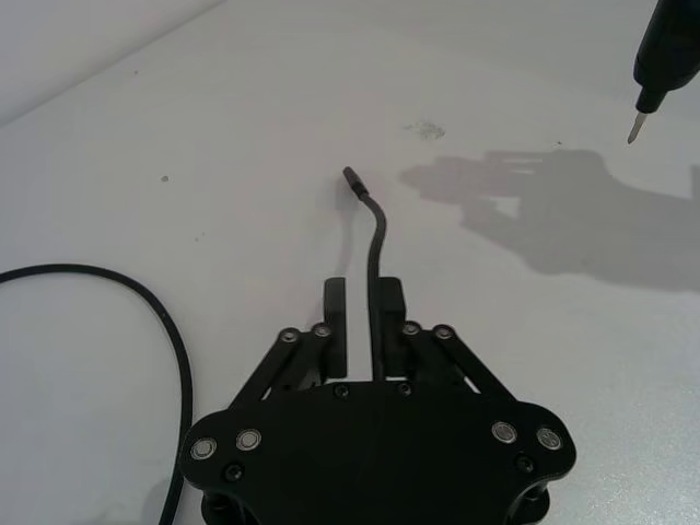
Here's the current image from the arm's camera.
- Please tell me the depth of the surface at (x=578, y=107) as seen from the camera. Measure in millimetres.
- 322 millimetres
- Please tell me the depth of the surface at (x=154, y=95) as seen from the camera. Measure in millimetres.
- 375 millimetres
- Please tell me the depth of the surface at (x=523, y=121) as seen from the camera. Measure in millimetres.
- 316 millimetres
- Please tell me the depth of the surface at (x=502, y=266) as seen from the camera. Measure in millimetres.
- 242 millimetres
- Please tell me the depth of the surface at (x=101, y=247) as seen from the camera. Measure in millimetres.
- 276 millimetres
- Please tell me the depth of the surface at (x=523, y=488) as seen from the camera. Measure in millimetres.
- 89 millimetres
